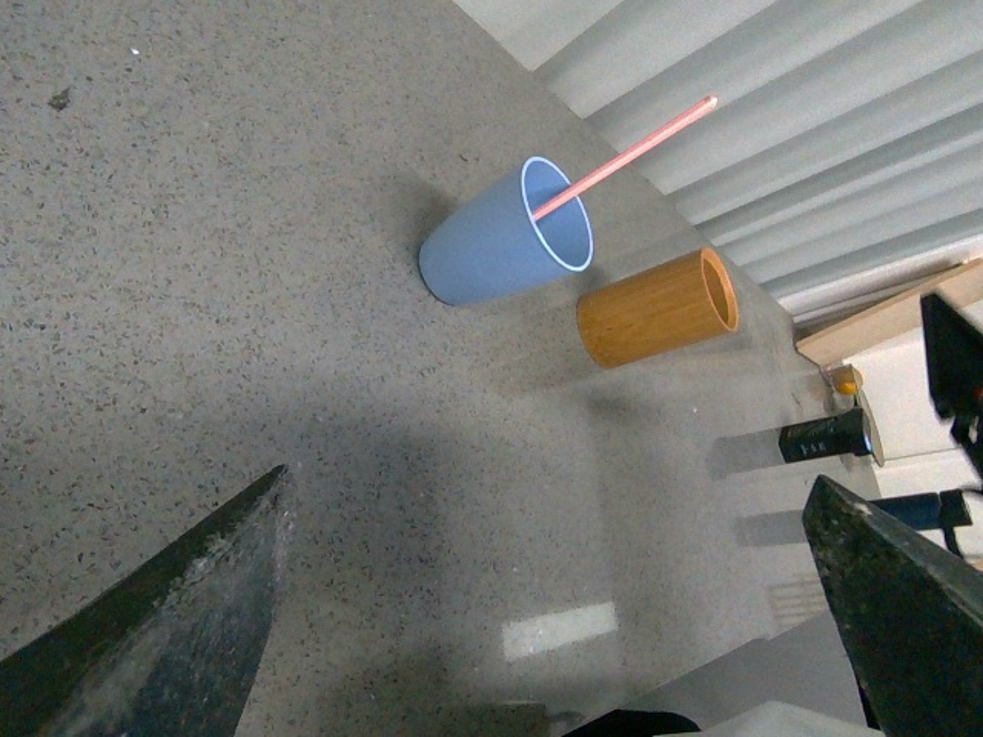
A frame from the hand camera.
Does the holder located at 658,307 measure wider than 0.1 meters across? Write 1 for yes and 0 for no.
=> 0
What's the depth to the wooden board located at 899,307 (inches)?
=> ~47.6 inches.
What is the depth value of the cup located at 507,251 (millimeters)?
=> ~372 millimeters.
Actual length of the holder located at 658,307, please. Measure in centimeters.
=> ~14.9 centimeters.
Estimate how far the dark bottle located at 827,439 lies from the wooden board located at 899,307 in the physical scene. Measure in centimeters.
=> ~46.9 centimeters.
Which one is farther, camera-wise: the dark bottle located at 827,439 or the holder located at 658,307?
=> The dark bottle.
